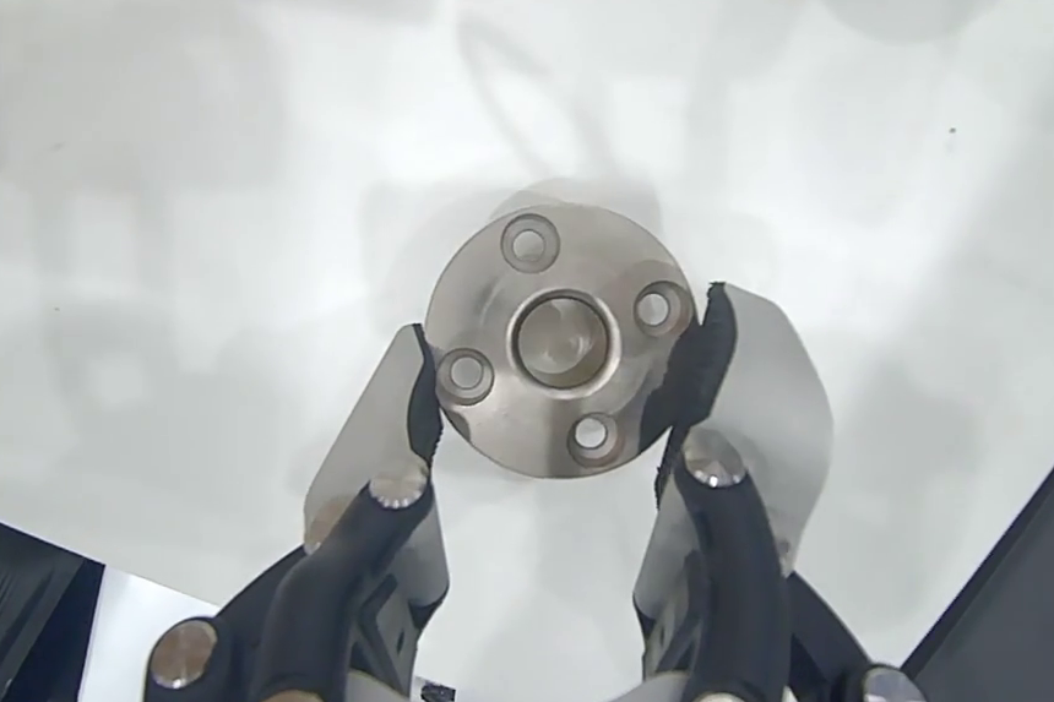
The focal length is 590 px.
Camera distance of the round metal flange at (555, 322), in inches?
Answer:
4 inches
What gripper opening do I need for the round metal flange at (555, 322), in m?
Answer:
0.05 meters
